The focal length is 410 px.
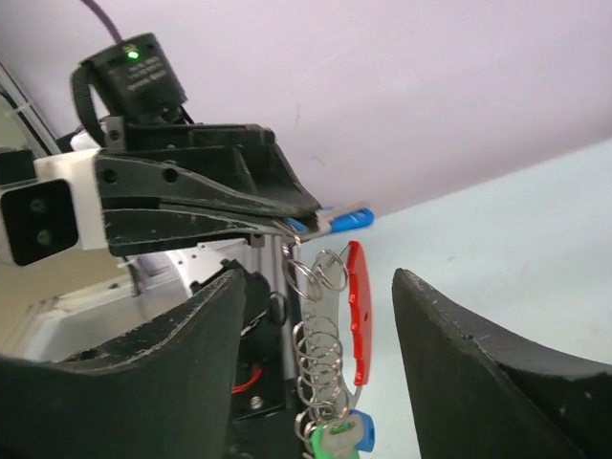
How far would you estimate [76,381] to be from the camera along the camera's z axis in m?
0.05

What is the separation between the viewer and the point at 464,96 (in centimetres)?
72.9

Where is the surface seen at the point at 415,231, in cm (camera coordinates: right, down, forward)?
(18.7, 0.4, 69.7)

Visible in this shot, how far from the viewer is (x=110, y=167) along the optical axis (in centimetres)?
21.8

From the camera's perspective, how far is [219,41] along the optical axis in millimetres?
654

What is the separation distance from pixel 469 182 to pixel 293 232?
72.2 centimetres

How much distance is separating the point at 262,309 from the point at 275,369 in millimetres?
94

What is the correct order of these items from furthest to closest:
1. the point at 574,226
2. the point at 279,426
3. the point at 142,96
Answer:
the point at 574,226 → the point at 279,426 → the point at 142,96

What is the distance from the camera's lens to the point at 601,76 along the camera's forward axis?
0.73 m

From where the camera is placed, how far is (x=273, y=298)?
1.890 ft

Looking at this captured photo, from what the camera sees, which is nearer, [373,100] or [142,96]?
[142,96]

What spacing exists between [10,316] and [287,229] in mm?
909

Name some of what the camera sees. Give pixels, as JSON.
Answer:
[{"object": "red band", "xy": [357, 297]}]

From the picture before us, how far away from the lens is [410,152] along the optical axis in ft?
2.55

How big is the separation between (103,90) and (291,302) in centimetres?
43.7

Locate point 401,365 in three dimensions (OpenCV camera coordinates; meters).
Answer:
(0.116, 0.166, 0.495)

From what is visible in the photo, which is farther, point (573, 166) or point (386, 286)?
point (573, 166)

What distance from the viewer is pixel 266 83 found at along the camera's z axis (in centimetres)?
69.3
